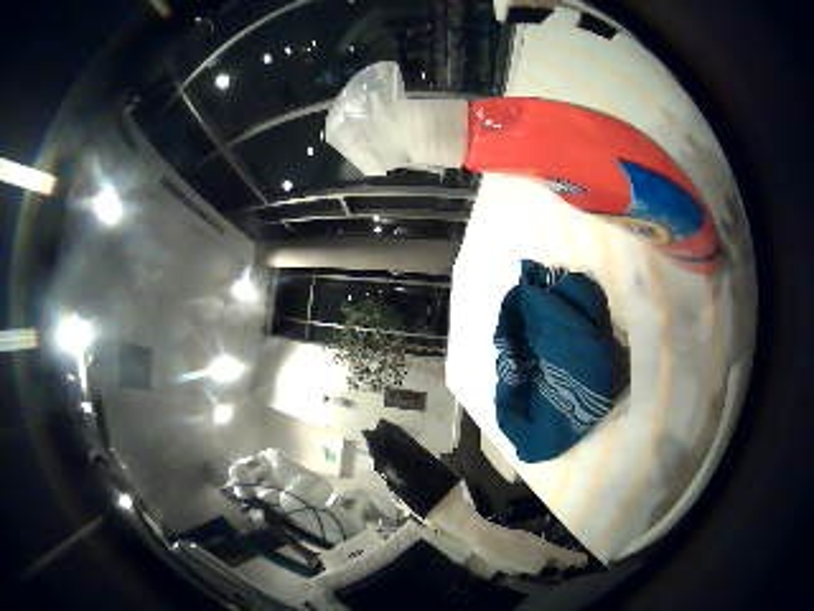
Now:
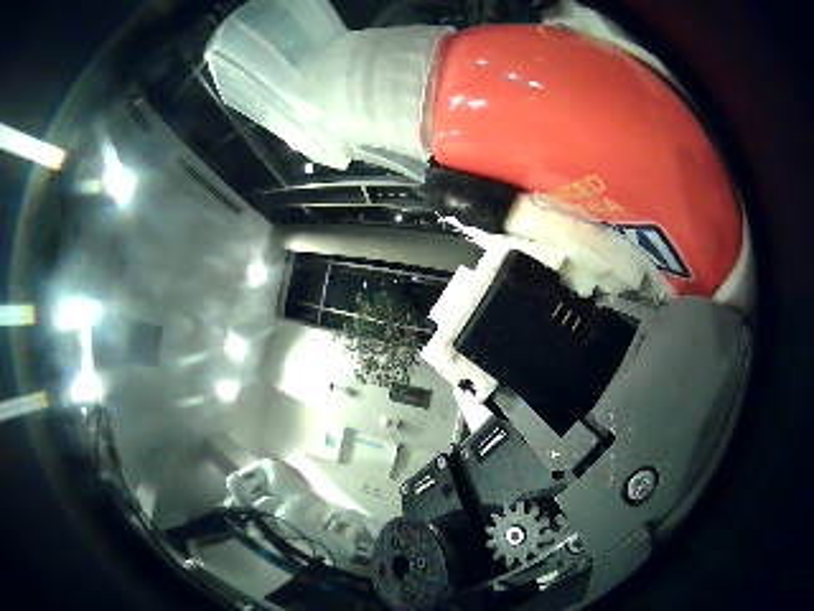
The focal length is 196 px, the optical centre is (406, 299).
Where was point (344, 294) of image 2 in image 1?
[330, 306]
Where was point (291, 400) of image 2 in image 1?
[287, 418]
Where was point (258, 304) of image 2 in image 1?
[246, 322]
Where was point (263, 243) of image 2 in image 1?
[246, 261]
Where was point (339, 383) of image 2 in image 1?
[333, 394]
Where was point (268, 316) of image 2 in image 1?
[257, 334]
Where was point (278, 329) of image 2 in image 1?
[268, 347]
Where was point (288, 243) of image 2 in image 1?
[271, 259]
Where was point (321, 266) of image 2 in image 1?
[305, 280]
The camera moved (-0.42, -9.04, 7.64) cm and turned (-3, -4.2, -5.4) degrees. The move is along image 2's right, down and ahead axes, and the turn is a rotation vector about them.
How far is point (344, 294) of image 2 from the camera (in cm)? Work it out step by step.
Same point in image 1: (330, 306)
Lens distortion: small
Without the rotation = (330, 306) rotated by (3, 4.2, 5.4) degrees = (346, 289)
Disparity in y = 289 - 294 = -5 px, too small to triangulate
Depth by eye ≈ 401.7 cm
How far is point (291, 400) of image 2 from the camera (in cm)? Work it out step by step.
Same point in image 1: (287, 418)
Lens distortion: too large to triangulate
Depth by eye ≈ 336.9 cm
